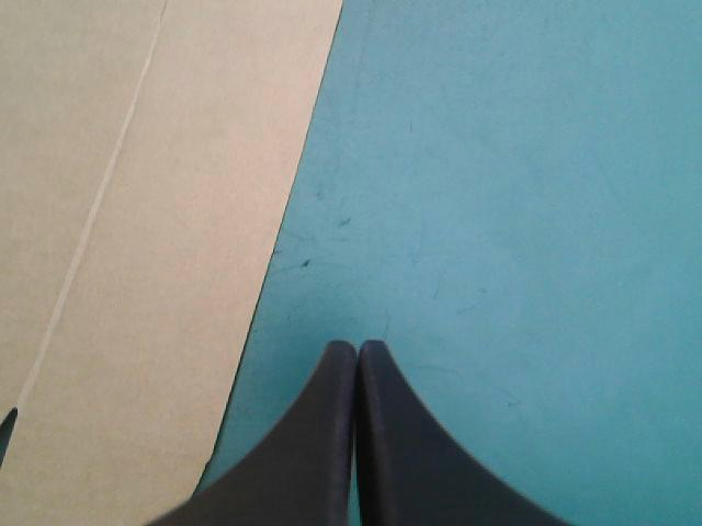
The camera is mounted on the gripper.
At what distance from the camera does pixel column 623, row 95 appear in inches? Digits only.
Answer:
13.3
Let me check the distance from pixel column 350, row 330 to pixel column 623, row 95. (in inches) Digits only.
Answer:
8.7
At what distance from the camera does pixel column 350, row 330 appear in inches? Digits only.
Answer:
11.8
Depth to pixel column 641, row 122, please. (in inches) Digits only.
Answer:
13.2
